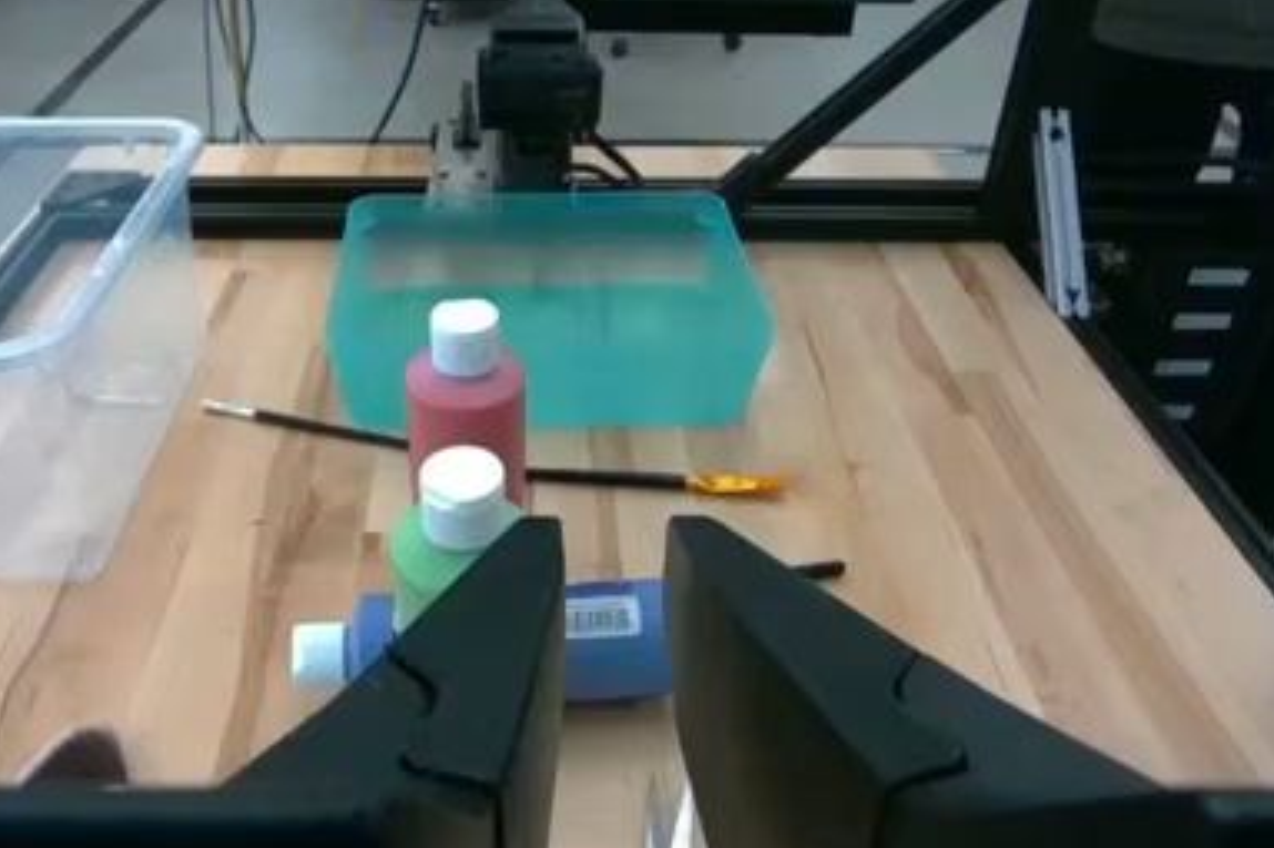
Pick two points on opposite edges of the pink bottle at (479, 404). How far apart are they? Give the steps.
Actual size ≈ 4.5 cm
Edge pixels: (410, 406), (523, 403)
Apparent size = √((523 − 410)² + (406 − 403)²) = 113 px
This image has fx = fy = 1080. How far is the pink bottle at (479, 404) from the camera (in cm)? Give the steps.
Depth = focal length × actual size / apparent size = 1080 × 4.5 / 113 = 43.0 cm
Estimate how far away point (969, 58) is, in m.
3.700
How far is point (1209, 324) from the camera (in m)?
0.852
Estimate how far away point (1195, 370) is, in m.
0.879
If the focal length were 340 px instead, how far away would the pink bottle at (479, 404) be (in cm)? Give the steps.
Depth = focal length × actual size / apparent size = 340 × 4.5 / 113 = 13.5 cm
